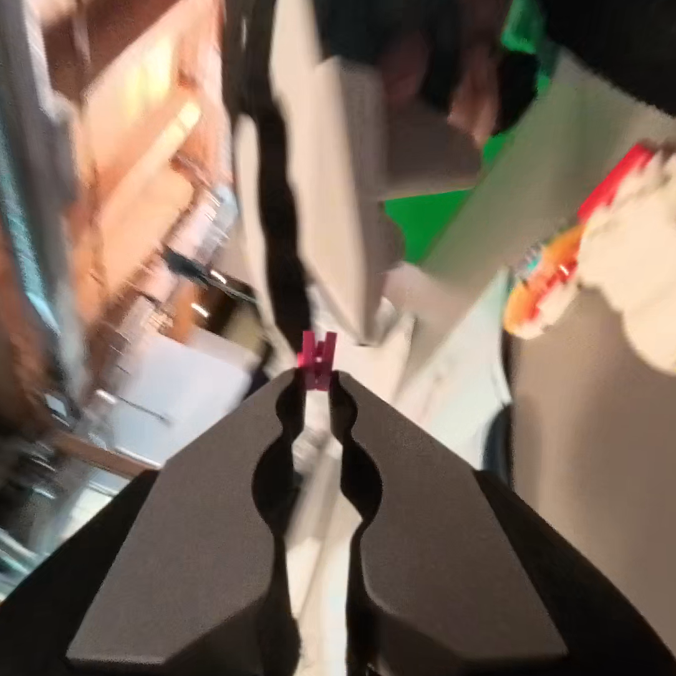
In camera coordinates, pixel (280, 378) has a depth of 12.4 centimetres.
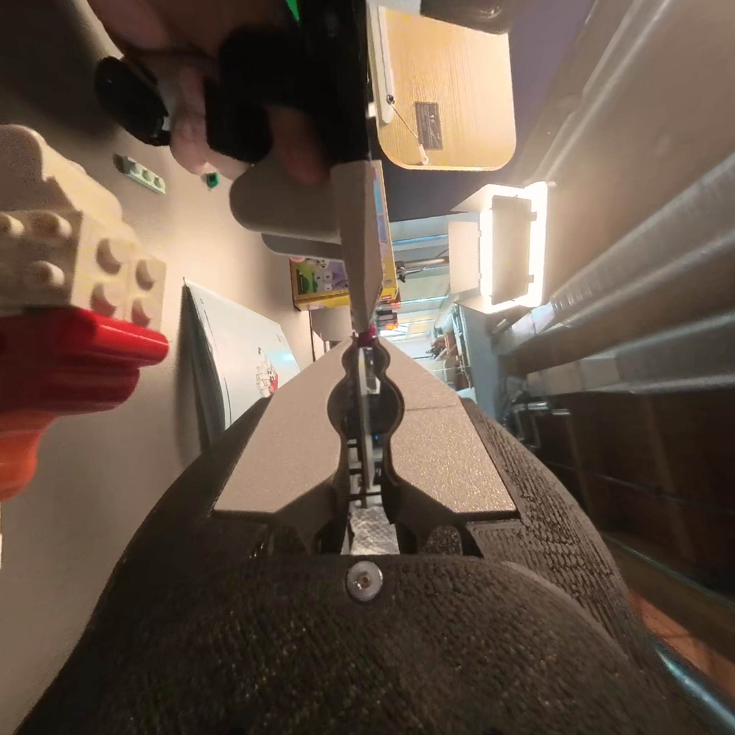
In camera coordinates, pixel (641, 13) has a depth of 188.4 centimetres.
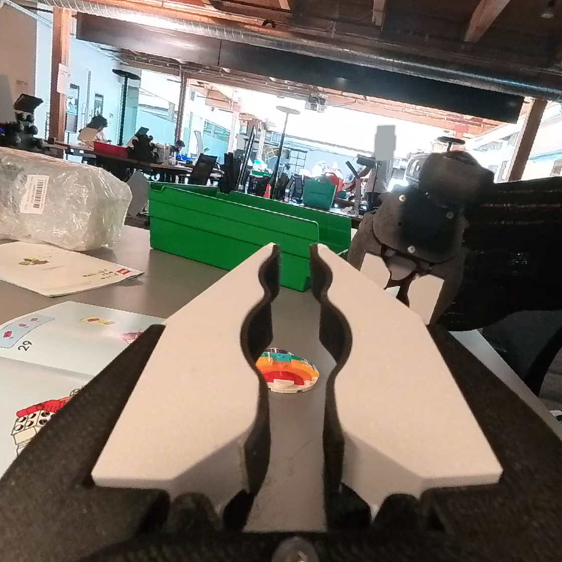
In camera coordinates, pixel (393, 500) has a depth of 6.1 centimetres.
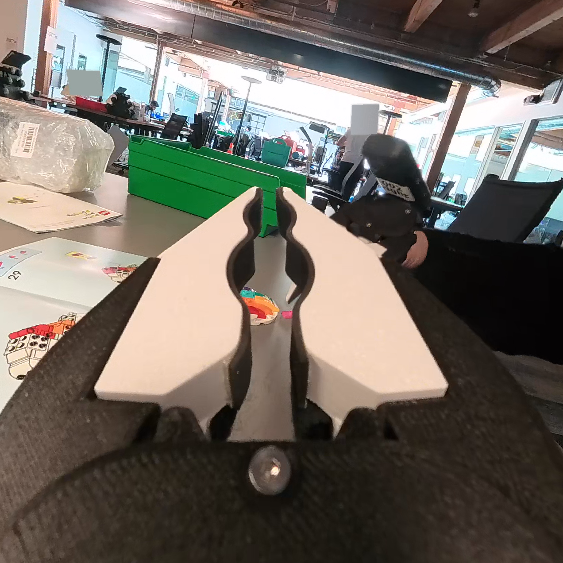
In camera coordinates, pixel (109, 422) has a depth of 6.3 centimetres.
